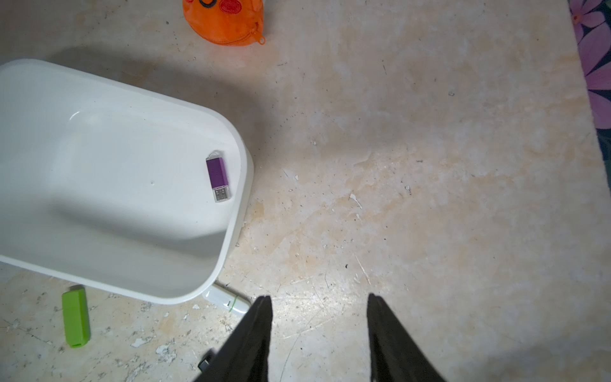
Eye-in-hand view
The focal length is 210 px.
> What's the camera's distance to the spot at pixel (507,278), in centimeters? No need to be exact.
26cm
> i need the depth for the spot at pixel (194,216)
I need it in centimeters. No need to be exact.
25cm
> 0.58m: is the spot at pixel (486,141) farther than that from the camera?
Nope
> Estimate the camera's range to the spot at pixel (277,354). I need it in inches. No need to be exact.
10in
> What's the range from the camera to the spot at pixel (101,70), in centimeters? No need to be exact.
25cm
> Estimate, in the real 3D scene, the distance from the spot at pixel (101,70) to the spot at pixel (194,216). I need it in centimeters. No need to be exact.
19cm
